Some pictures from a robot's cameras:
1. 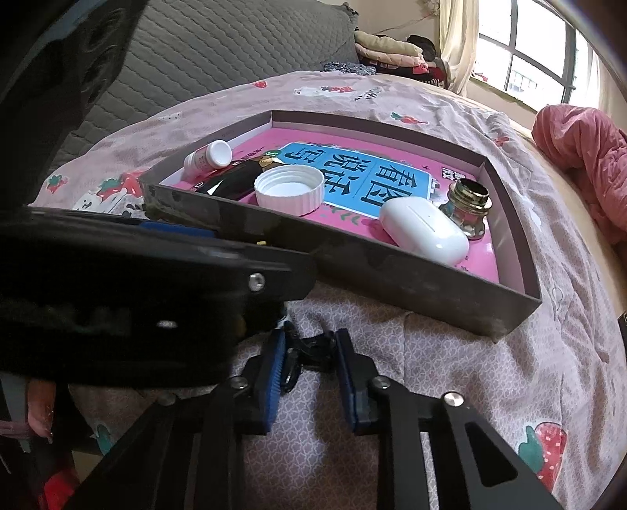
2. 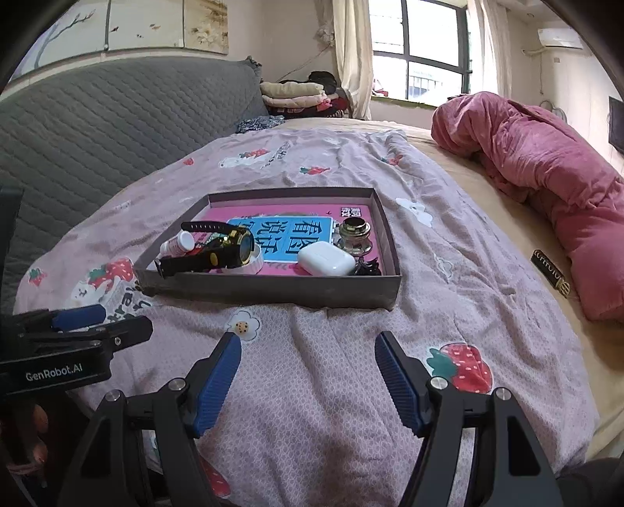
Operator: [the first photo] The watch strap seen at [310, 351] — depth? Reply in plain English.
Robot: As far as I can tell, the watch strap seen at [310, 351] is 107 mm from the camera.
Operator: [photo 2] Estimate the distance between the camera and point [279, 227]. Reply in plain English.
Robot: The distance between the lens and point [279, 227] is 335 mm.
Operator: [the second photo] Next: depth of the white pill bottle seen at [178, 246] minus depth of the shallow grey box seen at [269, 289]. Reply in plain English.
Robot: The difference in camera distance, the white pill bottle seen at [178, 246] minus the shallow grey box seen at [269, 289], is 48 mm.
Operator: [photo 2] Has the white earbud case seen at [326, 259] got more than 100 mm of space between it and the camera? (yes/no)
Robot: Yes
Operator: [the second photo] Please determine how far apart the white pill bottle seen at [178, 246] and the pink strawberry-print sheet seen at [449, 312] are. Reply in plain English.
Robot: The 3D distance between the white pill bottle seen at [178, 246] and the pink strawberry-print sheet seen at [449, 312] comes to 313 mm.
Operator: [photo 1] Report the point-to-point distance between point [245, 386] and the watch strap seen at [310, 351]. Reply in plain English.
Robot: Taking depth into account, point [245, 386] and the watch strap seen at [310, 351] are 40 mm apart.
